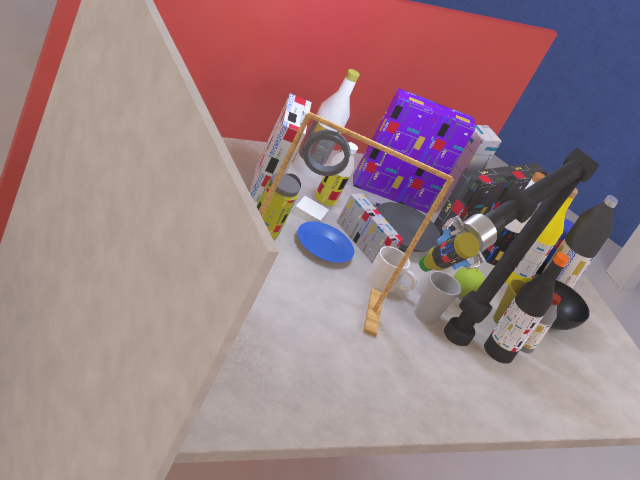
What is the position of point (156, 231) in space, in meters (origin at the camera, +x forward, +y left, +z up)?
(2.257, 0.303, 0.016)

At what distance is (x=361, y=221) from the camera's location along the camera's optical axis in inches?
114.91

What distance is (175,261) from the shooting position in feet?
7.150

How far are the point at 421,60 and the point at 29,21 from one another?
1986 mm

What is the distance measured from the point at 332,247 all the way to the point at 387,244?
0.131 m

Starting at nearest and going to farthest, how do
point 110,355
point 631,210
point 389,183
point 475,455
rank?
point 110,355 → point 389,183 → point 475,455 → point 631,210

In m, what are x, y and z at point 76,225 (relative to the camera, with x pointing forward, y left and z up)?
(2.612, 0.522, 0.031)

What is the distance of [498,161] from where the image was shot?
538.6cm

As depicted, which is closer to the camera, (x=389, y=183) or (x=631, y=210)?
(x=389, y=183)

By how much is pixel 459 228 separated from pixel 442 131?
72.0cm

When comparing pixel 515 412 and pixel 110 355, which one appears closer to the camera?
pixel 110 355

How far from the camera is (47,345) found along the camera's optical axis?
2.720m

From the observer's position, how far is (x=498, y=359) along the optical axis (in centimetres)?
280.1

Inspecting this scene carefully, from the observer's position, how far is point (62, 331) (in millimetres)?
2645

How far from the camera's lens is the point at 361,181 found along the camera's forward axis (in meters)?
3.137

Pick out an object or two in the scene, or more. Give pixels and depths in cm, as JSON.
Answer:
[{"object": "plate", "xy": [325, 242], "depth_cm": 288.8}, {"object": "cup", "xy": [436, 296], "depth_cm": 275.1}]

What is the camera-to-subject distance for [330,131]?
8.236ft

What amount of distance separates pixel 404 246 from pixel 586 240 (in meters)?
0.452
